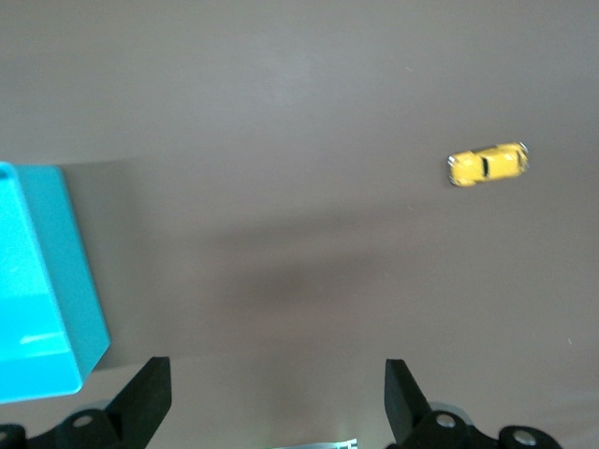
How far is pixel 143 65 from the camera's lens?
49.4cm

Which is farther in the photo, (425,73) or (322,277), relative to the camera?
(322,277)

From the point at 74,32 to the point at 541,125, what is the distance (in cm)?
66.7

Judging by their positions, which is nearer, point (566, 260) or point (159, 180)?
point (159, 180)

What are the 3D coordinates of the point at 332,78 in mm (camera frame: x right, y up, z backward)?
(42, 210, -504)

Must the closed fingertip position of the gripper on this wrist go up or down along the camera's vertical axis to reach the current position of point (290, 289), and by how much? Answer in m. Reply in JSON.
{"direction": "down", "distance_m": 0.035}

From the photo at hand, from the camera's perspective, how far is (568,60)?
0.505m

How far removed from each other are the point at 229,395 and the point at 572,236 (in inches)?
24.49

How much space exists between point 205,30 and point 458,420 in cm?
53.0

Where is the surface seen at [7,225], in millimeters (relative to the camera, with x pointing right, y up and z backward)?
(-447, 4, -544)

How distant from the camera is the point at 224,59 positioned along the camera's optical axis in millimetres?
495

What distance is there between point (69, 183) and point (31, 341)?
0.921 ft

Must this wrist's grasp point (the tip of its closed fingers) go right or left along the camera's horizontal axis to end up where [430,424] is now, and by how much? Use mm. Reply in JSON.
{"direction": "right", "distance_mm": 47}

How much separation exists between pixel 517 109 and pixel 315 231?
34.2 cm

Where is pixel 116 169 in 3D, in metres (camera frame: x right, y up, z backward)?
(-0.272, 0.086, -0.528)

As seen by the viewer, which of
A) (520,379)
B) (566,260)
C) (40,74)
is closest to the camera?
(40,74)

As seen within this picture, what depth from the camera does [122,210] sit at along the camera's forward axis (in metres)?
0.543

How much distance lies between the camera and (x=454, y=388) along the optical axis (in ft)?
2.078

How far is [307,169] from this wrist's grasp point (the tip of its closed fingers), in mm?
399

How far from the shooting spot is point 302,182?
539mm

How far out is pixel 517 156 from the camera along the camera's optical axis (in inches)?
20.18

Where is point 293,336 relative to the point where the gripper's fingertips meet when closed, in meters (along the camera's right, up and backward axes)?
(-0.005, -0.116, -0.437)

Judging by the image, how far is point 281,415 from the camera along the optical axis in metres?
0.639

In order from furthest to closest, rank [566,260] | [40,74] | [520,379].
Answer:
[520,379] → [566,260] → [40,74]

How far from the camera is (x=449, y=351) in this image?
0.615 metres

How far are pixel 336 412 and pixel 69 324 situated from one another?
0.451m

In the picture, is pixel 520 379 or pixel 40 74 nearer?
pixel 40 74
